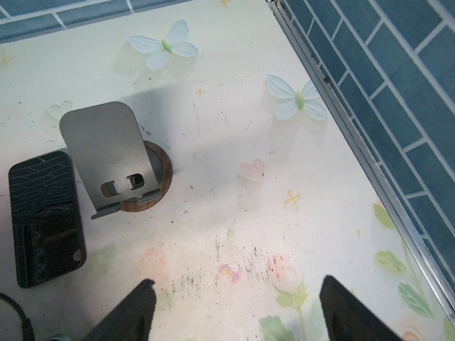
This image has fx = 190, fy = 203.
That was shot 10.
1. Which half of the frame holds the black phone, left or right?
Left
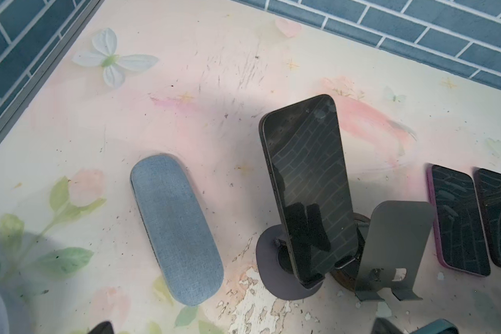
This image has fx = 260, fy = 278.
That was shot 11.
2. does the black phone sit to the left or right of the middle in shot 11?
Right
